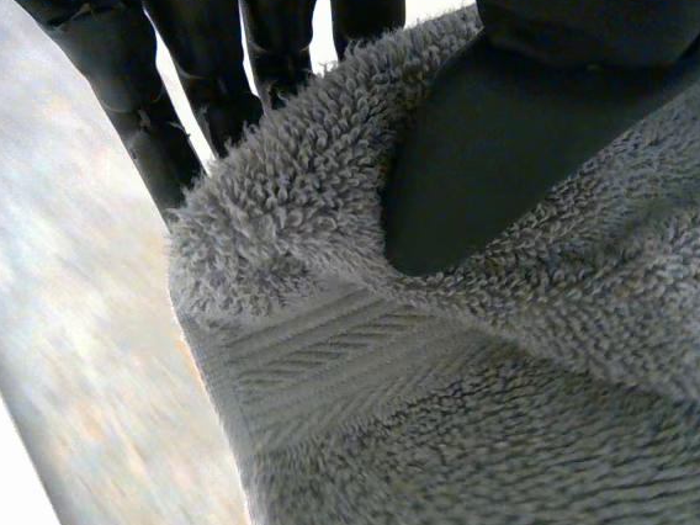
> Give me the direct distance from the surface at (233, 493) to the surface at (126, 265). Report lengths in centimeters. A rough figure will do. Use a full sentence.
The vector from the surface at (233, 493) to the surface at (126, 265) has a length of 34 centimeters.
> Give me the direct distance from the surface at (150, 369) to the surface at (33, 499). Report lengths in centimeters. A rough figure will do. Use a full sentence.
The vector from the surface at (150, 369) to the surface at (33, 499) has a length of 20 centimeters.
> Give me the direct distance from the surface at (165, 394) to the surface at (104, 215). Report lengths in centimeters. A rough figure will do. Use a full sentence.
The vector from the surface at (165, 394) to the surface at (104, 215) has a length of 28 centimeters.
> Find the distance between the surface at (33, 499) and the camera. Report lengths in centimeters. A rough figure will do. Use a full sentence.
The distance between the lens and the surface at (33, 499) is 58 centimeters.
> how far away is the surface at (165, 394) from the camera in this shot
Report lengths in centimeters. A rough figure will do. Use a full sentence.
The distance from the camera to the surface at (165, 394) is 61 centimeters.
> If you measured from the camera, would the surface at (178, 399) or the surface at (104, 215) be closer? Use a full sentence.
The nearer to the camera, of the surface at (178, 399) and the surface at (104, 215), is the surface at (178, 399).
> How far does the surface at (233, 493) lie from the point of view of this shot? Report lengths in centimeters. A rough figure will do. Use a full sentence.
The camera is separated from the surface at (233, 493) by 56 centimeters.
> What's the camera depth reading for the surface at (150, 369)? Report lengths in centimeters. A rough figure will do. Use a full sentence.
The image puts the surface at (150, 369) at a depth of 62 centimeters.
